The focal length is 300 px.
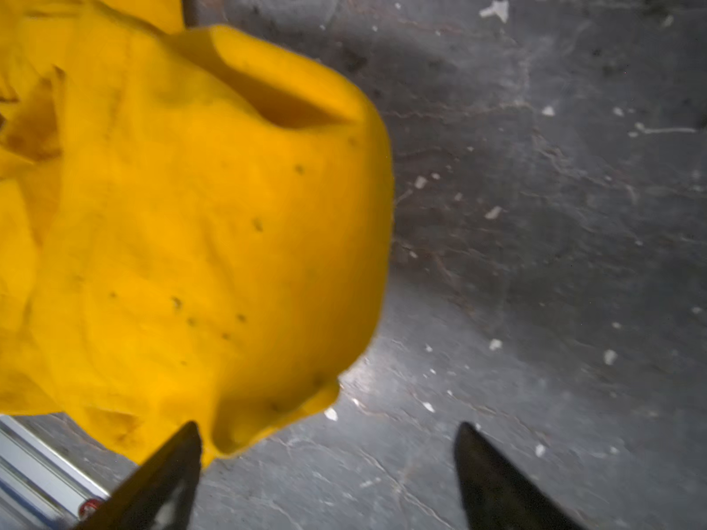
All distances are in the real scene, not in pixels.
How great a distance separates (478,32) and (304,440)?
21.6 cm

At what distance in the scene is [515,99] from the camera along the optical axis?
0.14 m

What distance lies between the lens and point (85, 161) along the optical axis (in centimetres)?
9.5

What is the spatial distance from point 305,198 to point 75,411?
0.447ft

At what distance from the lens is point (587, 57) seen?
0.13 m

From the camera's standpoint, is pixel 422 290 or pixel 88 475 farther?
pixel 88 475

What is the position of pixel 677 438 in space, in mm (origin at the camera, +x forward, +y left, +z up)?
(152, -153, -77)

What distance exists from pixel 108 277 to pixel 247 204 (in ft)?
0.19

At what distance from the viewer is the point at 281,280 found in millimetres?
80

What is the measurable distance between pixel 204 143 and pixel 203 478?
21.0 cm

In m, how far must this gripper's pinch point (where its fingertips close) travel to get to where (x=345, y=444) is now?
0.09

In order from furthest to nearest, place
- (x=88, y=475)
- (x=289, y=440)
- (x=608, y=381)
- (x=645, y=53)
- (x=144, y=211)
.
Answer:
(x=88, y=475) > (x=289, y=440) > (x=608, y=381) > (x=645, y=53) > (x=144, y=211)

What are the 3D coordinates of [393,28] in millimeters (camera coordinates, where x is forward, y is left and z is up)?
(136, -18, 100)

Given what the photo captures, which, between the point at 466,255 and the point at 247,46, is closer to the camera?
the point at 247,46

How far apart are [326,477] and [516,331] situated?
0.14 metres

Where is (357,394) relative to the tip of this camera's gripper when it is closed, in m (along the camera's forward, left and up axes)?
(0.075, -0.007, -0.018)

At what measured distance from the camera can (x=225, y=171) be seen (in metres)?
0.08

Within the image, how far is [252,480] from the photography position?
189mm

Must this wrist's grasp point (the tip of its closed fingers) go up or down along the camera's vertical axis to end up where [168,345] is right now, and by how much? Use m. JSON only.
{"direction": "up", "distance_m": 0.027}

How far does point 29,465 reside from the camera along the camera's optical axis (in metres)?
0.21

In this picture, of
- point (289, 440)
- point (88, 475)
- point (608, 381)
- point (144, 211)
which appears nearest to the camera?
point (144, 211)

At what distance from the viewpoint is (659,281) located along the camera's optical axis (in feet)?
0.46

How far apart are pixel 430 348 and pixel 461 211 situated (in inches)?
2.65

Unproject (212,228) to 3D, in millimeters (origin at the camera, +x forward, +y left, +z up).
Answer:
(81, 40, 10)

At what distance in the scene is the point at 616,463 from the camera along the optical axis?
0.516 ft

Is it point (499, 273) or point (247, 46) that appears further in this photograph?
point (499, 273)

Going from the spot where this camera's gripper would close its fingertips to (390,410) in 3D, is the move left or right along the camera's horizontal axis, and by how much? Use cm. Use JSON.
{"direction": "right", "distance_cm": 2.6}
